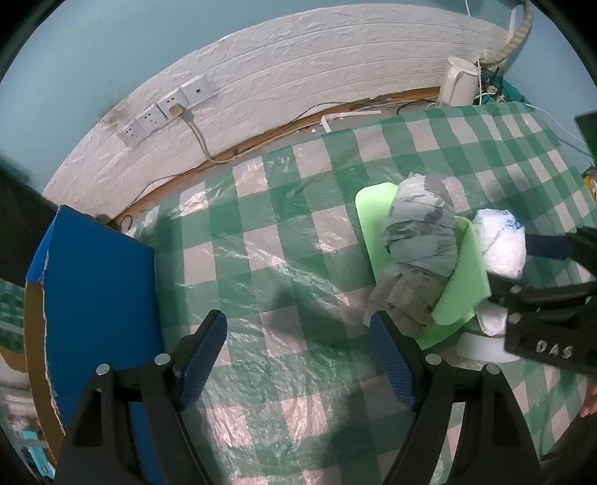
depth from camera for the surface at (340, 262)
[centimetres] About 17.5 centimetres
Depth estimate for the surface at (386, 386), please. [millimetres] About 137 millimetres
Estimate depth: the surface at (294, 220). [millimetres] About 188 millimetres
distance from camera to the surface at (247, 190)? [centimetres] About 19.9 centimetres
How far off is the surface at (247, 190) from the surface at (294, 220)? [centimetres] About 5.3 centimetres
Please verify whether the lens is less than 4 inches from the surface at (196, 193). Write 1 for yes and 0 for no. 0
